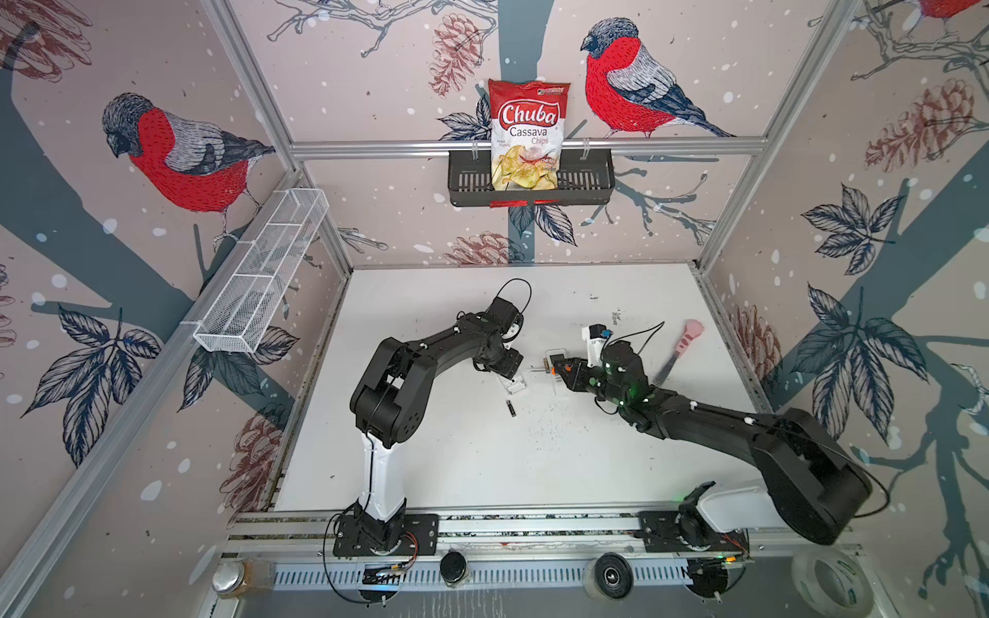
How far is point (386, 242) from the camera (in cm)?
121.1
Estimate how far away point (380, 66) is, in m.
0.839
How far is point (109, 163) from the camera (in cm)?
57.7
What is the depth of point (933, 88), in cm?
58.0
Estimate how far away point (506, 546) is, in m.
0.734
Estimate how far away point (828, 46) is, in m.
0.772
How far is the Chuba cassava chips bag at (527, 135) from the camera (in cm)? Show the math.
Edge pixels: (492, 135), (562, 135)
Physical span ≈ 16.3 cm
Span in pixels = 562 - 492 = 70 px
Focal length ≈ 370 px
Depth = focal length * physical span / span in pixels = 370 * 16.3 / 70 = 86.2 cm
